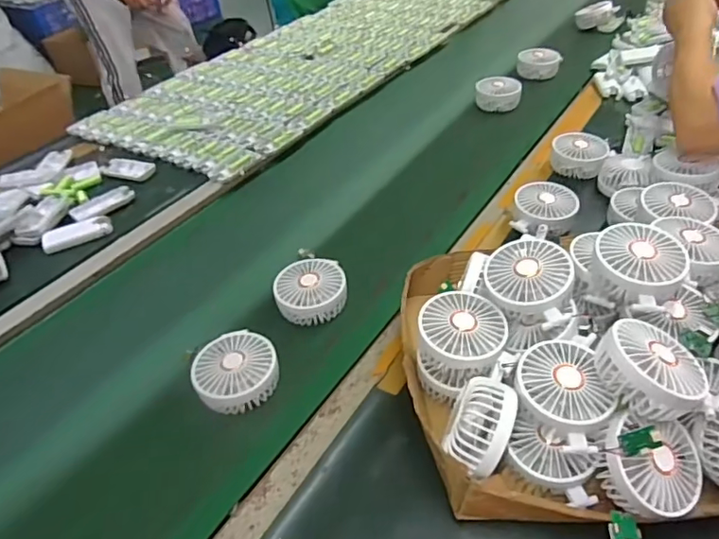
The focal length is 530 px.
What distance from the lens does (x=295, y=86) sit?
1.124 metres

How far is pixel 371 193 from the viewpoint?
2.730 feet

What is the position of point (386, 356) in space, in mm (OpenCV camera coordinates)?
(31, 99, 603)

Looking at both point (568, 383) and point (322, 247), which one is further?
point (322, 247)

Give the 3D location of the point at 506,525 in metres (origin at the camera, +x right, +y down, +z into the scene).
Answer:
(0.130, 0.226, 0.465)

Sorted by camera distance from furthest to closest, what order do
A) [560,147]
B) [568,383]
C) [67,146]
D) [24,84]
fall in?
[24,84] > [67,146] > [560,147] > [568,383]

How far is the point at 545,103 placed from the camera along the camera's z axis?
1.005 m

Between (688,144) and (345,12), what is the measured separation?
1.026 m

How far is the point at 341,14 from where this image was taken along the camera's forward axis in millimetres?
1419

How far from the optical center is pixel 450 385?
1.701 ft

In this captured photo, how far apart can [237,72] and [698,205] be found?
0.963m

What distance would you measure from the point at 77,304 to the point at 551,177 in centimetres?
70.9

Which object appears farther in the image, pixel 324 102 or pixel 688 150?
pixel 324 102

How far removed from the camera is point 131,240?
822 millimetres

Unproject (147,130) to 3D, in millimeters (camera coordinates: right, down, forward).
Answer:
(-399, -262, 1040)

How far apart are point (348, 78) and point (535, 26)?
501 mm

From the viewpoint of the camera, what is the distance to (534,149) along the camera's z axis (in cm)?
89.1

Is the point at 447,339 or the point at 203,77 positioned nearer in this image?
the point at 447,339

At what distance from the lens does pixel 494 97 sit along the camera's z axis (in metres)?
0.983

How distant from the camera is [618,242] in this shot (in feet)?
1.702

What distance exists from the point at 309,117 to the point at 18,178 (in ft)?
1.655

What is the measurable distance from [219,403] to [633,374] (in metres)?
0.394

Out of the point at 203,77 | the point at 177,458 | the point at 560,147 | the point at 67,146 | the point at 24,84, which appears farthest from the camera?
the point at 24,84
